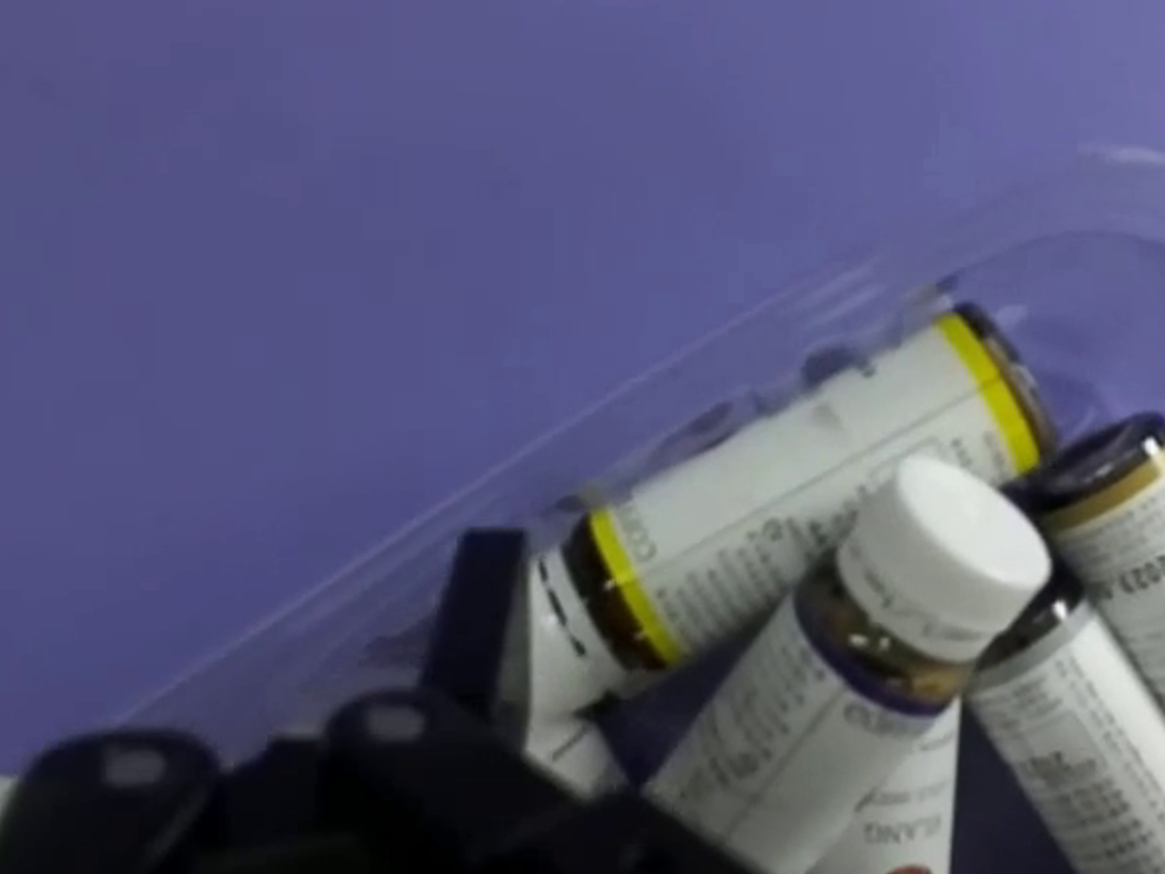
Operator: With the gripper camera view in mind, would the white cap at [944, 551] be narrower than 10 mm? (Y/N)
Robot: N
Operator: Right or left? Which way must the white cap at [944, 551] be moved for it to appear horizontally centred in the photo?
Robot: left
